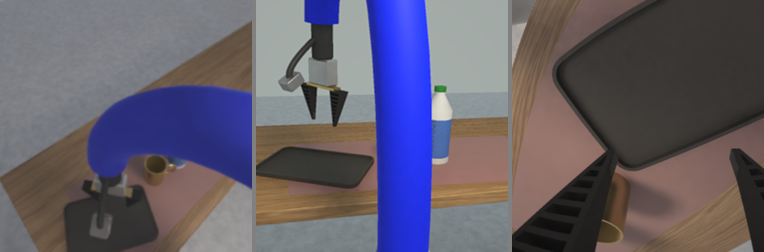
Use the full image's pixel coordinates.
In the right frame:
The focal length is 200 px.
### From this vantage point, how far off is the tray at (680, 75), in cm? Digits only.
20.6

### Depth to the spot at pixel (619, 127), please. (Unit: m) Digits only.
0.249

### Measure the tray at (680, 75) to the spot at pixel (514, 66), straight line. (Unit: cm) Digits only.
21.0

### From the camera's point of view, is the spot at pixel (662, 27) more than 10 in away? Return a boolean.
false

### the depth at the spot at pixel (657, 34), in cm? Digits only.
18.7

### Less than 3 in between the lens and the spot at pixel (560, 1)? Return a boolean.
false

